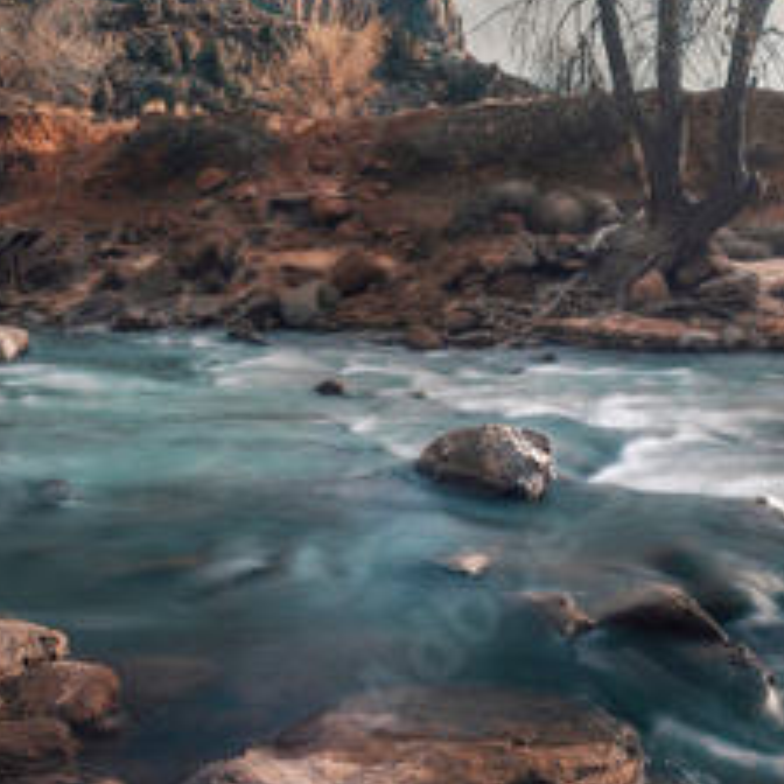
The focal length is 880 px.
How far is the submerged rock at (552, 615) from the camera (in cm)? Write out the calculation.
Edges: (528, 591), (582, 635)
Physical size ≈ 29.9 cm
Size in the image = √((582 - 528)² + (635 - 591)²) = 70 px
Distance from the camera = focal length × physical size / size in the image = 880 × 29.9 / 70 = 375.9 cm
